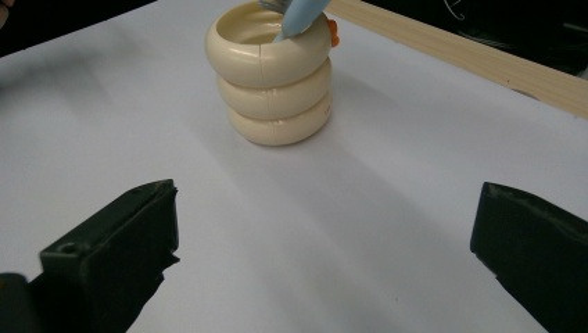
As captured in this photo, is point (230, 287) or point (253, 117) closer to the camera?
point (230, 287)

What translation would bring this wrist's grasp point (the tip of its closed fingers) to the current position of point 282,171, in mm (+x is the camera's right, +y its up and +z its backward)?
(-19, 2, -152)

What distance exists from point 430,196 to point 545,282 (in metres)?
0.176

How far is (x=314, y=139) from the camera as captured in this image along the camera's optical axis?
285 millimetres

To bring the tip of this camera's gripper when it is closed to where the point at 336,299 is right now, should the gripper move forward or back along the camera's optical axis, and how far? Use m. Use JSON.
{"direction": "forward", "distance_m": 0.081}

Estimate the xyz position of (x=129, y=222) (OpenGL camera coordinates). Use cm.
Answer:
(-3.5, -1.2, -6.4)

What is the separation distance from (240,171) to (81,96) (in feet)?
0.839

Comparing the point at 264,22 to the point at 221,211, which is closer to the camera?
the point at 221,211

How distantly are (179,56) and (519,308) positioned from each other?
43.6 cm

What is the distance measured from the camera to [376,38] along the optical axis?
0.383 metres

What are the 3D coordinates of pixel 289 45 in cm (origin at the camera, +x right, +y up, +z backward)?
(-0.3, 8.5, -21.1)

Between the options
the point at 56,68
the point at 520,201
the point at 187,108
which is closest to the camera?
the point at 520,201

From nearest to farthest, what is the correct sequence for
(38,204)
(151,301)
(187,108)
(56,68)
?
(151,301) < (38,204) < (187,108) < (56,68)

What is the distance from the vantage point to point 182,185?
26.7cm

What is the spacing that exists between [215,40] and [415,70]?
224mm

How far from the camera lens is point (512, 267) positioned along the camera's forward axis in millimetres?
72

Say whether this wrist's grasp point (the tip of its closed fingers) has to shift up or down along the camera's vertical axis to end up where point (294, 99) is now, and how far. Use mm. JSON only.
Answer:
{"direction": "up", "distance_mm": 60}

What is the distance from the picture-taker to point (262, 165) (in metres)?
0.271

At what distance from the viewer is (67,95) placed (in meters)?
0.377

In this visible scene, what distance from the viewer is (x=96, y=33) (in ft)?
1.570

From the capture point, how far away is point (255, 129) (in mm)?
264

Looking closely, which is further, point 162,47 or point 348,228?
point 162,47

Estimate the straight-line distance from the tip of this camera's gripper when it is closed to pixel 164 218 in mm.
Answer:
56

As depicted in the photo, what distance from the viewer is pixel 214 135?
0.991 feet

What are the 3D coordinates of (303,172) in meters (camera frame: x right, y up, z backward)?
(0.008, -0.006, -0.261)

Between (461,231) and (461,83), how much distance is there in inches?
6.89

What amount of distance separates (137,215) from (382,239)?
0.599 ft
